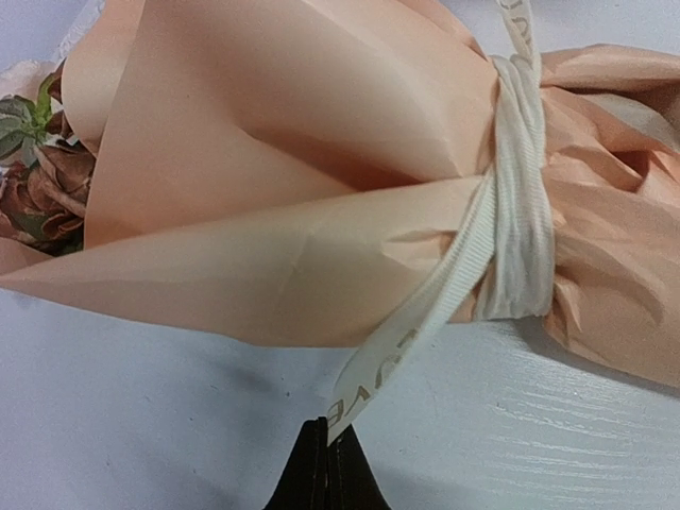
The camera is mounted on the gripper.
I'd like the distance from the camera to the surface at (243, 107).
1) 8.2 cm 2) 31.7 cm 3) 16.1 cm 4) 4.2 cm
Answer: 1)
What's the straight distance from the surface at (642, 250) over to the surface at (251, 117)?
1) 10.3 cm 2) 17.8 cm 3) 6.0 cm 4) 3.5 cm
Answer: 1)
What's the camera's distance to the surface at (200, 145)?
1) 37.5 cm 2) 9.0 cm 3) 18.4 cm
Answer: 2)
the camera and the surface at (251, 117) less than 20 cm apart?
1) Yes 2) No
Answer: 1)
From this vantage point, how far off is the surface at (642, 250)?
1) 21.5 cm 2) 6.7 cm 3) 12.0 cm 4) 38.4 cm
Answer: 2)
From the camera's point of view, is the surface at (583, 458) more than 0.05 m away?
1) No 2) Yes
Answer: 2)
